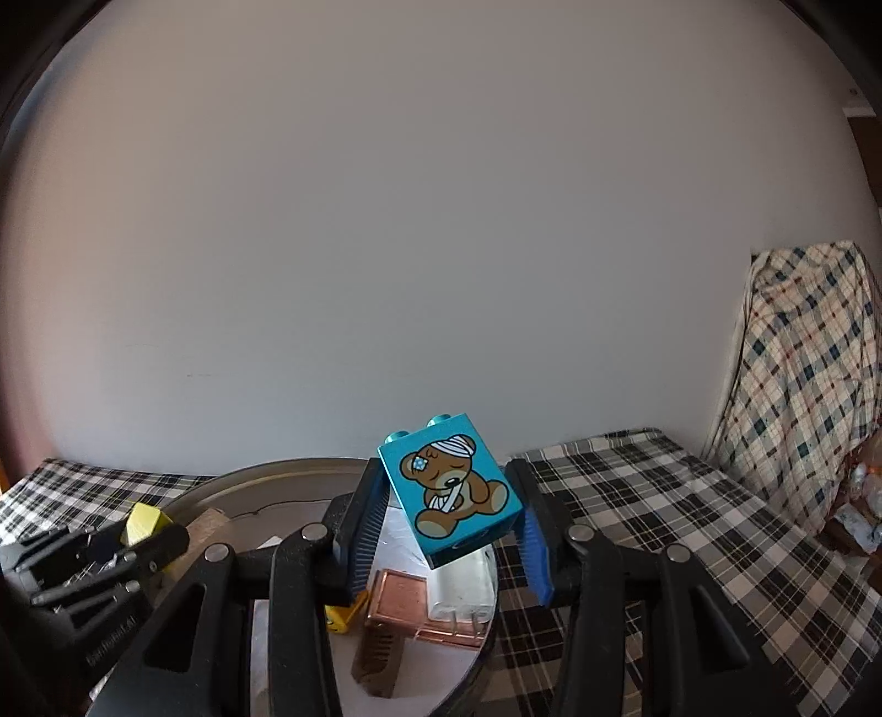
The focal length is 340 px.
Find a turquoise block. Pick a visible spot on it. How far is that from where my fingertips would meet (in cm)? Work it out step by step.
Where the fingertips would meet: at (446, 472), depth ≈ 12.9 cm
Turquoise block: at (457, 501), depth ≈ 9.0 cm
Ahead = object depth - fingertip depth = 9.0 - 12.9 = -3.9 cm
Right of the fingertips ≈ 0.3 cm
Down from the fingertips ≈ -0.2 cm
Total distance = √(ahead² + right² + down²) = √((-3.9)² + 0.3² + (-0.2)²) = 3.9 cm
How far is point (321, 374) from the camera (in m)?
0.36
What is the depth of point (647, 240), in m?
0.36
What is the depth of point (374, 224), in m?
0.32
